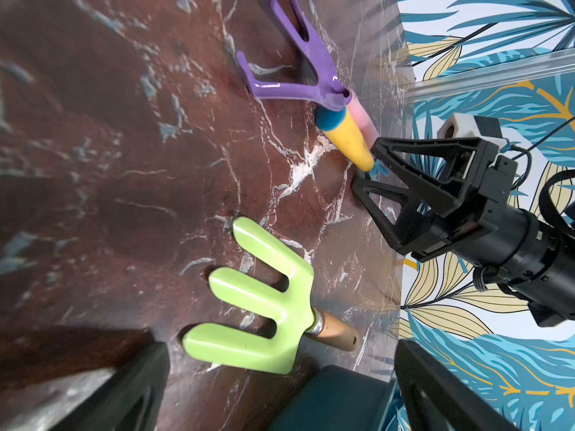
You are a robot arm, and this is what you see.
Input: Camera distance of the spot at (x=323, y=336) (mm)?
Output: 186 mm
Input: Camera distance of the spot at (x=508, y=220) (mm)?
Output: 197 mm
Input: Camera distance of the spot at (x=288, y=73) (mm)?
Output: 161 mm
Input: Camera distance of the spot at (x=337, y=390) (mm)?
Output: 185 mm
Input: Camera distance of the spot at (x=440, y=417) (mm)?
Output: 79 mm
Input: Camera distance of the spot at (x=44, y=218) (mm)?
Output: 66 mm
